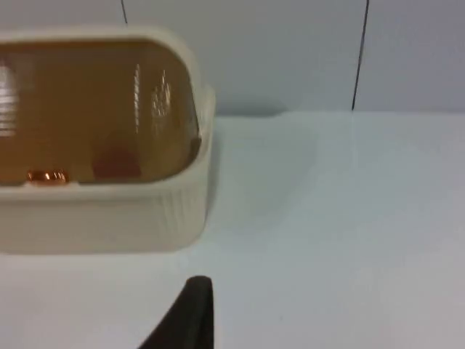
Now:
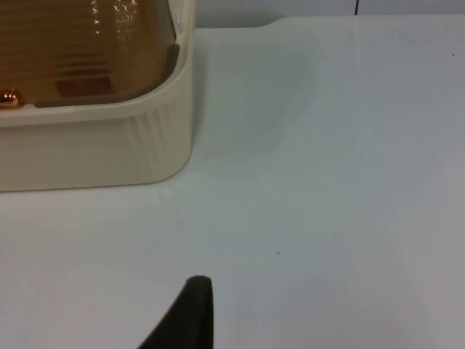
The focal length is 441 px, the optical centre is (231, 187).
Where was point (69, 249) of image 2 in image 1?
[92, 309]
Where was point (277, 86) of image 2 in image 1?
[283, 170]
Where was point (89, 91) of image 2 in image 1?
[124, 173]
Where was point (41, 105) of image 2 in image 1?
[83, 182]
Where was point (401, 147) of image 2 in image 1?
[392, 230]
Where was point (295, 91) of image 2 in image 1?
[298, 176]
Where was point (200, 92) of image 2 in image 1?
[214, 172]
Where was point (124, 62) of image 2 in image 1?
[156, 151]
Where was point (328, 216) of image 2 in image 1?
[325, 289]
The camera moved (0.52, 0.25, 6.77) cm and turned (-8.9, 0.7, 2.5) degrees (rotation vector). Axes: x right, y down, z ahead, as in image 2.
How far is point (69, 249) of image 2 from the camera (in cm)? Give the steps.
Same point in image 1: (92, 309)
Lens distortion: small
Corrected for the turn = (92, 309) rotated by (8.9, -0.7, -2.5) degrees = (94, 244)
Disparity in x = 94 - 69 = 25 px
Pixels from centre = 94 - 231 = -137 px
Depth = (focal length * move right - pixels from centre * move ahead) / disparity = (441 * 0.52 - (-137) * 6.77) / 25 = (229.32 - (-927.49)) / 25 = 1156.81 / 25 = 46.3 cm
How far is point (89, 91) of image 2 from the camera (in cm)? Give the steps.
Same point in image 1: (124, 173)
Lens distortion: small
Corrected for the turn = (124, 173) rotated by (8.9, -0.7, -2.5) degrees = (114, 108)
Disparity in x = 114 - 89 = 25 px
Pixels from centre = 114 - 231 = -117 px
Depth = (focal length * move right - pixels from centre * move ahead) / disparity = (441 * 0.52 - (-117) * 6.77) / 25 = (229.32 - (-792.09)) / 25 = 1021.41 / 25 = 40.9 cm
